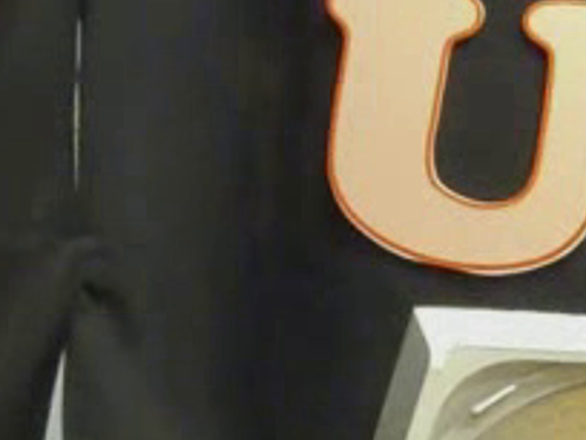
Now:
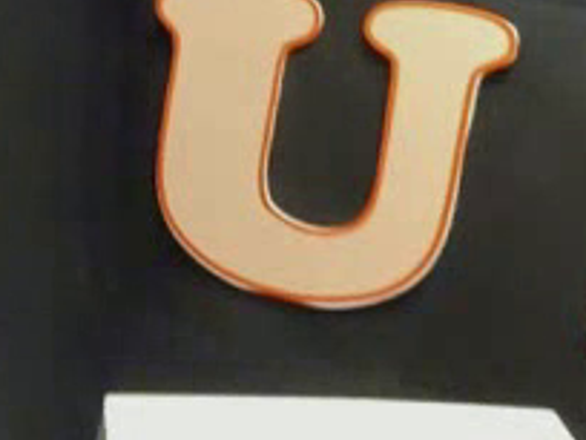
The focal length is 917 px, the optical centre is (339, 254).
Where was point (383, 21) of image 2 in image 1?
[540, 16]
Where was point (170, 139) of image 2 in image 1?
[341, 124]
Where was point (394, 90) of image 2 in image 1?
[551, 78]
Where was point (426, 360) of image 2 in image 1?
hidden
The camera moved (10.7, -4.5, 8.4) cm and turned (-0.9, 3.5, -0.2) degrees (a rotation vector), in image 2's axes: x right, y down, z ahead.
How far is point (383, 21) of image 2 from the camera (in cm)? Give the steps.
In image 1: (540, 16)
Lens distortion: too large to triangulate
Depth: about 80.7 cm
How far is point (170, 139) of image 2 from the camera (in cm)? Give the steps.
In image 1: (341, 124)
Lens distortion: too large to triangulate
Depth: about 87.8 cm
